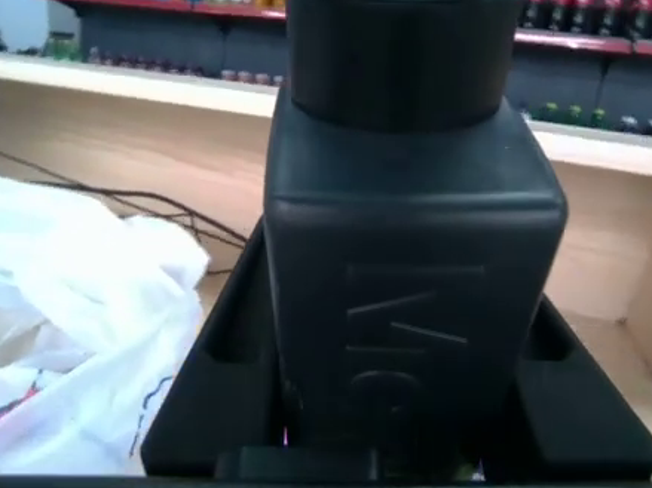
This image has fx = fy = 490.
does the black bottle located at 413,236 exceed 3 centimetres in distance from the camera Yes
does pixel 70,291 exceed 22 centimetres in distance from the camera Yes
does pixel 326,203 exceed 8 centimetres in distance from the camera No
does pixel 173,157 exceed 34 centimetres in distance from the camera Yes
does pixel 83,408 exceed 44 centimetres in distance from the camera No
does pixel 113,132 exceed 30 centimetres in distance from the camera Yes
